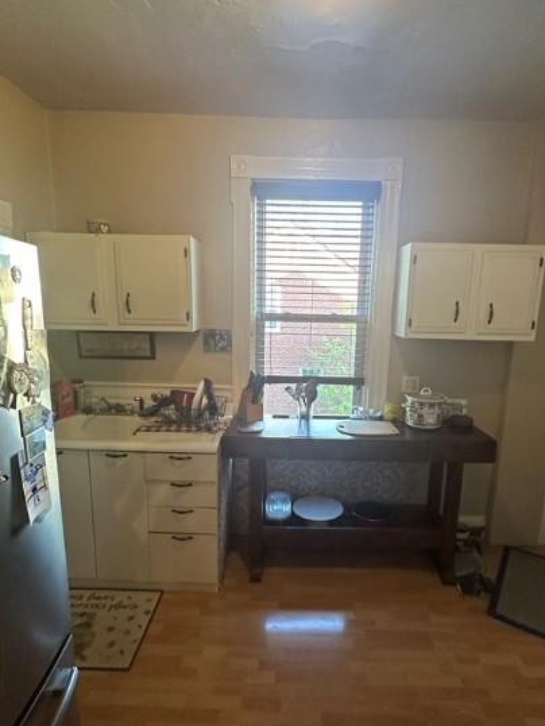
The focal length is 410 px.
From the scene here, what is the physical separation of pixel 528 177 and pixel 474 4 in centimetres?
129

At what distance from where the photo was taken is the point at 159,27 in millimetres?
1747

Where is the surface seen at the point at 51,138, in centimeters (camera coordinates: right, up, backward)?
(-132, 134, -259)

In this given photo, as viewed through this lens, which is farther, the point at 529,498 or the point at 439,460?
the point at 529,498

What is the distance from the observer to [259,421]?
2482 millimetres

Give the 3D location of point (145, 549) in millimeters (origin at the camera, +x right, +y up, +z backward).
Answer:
(-707, -1055, -2258)

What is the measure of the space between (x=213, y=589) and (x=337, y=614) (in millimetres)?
708

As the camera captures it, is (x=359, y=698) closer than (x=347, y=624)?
Yes

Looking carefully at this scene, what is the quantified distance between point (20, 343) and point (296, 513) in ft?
6.40

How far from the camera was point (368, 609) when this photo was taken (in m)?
2.11

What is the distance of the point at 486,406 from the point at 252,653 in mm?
2051

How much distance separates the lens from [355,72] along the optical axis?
200 centimetres

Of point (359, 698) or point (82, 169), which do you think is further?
point (82, 169)

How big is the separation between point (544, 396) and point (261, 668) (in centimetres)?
232

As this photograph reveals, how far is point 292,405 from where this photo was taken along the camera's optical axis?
110 inches

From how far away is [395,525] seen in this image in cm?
243

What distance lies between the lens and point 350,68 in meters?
1.96

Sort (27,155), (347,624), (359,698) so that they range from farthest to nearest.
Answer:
(27,155) > (347,624) > (359,698)

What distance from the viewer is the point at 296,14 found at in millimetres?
1618

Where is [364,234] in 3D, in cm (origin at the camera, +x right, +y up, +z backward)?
(61, 82, -264)

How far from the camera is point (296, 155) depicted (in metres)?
2.54

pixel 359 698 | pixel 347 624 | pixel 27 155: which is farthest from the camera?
pixel 27 155

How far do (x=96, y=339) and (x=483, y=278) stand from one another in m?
2.42
